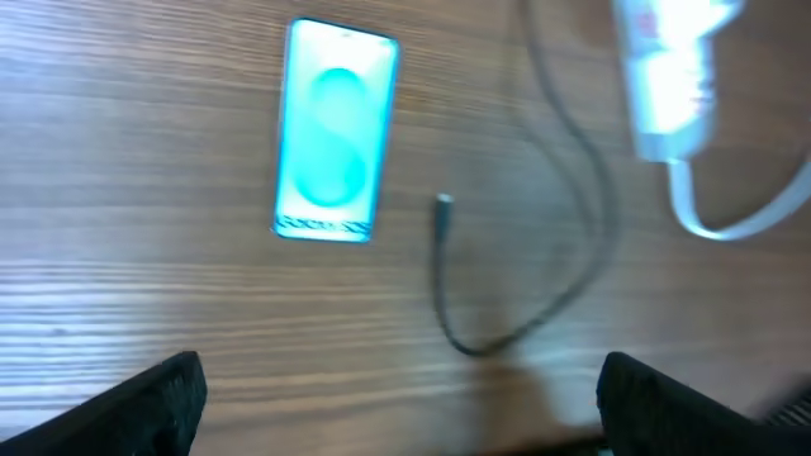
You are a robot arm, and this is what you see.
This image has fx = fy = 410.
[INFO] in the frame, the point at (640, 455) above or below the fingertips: below
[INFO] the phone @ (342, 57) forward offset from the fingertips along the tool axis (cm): 22.0
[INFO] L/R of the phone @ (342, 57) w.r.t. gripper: left
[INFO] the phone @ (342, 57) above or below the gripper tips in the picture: above
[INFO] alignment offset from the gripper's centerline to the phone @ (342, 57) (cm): 4.1 left, then 5.5 up
